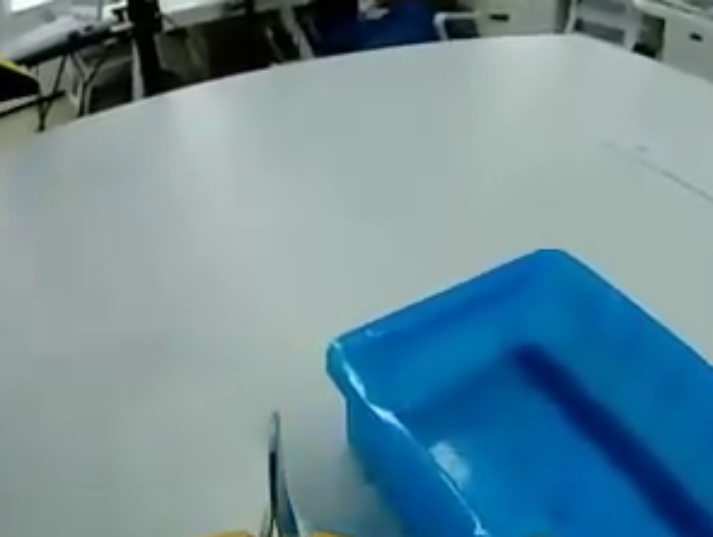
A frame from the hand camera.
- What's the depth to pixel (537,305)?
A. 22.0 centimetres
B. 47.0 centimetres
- A
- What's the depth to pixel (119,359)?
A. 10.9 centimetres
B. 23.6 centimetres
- B
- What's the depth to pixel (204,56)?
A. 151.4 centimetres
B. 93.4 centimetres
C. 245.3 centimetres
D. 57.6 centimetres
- C
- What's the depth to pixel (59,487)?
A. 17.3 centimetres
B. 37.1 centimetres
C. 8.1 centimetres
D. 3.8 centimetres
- A
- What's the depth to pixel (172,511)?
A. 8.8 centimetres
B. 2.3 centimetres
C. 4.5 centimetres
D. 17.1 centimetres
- D
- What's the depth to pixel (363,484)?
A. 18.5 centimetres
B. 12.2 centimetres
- A
